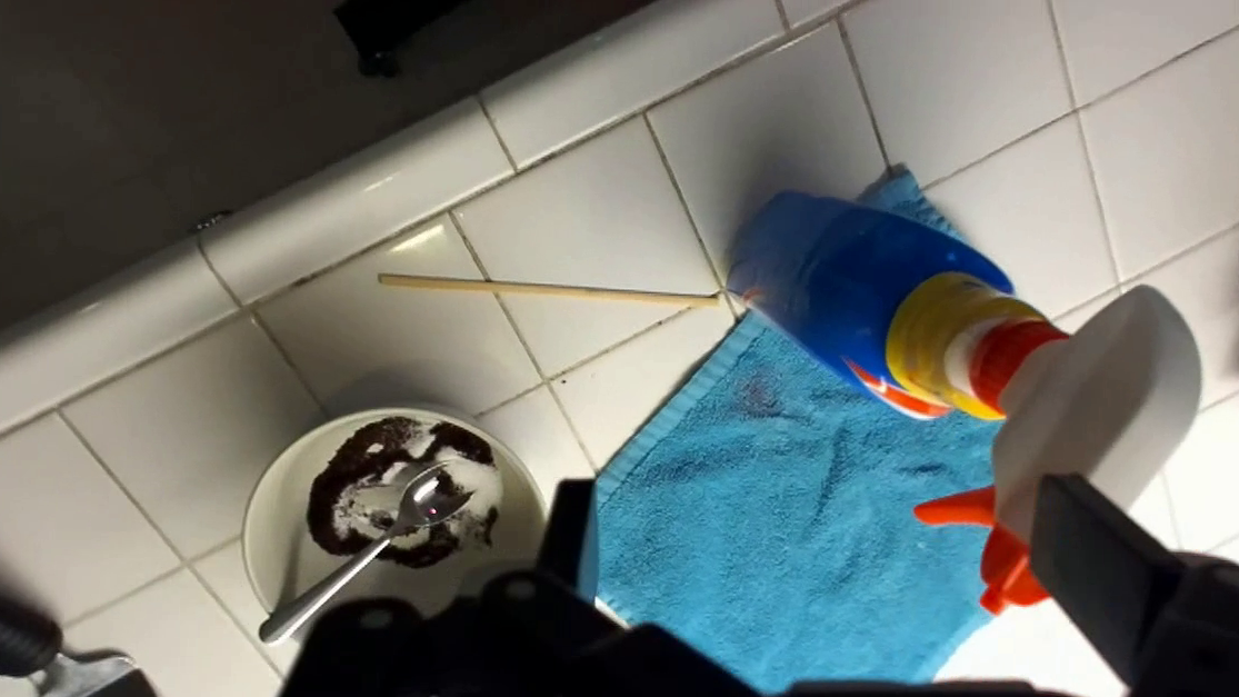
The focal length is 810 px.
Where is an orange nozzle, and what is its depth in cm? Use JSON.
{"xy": [968, 507], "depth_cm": 26.2}
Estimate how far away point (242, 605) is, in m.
0.47
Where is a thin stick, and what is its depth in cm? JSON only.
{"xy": [390, 279], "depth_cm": 42.7}
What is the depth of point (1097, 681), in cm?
61.2
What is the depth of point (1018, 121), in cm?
45.5
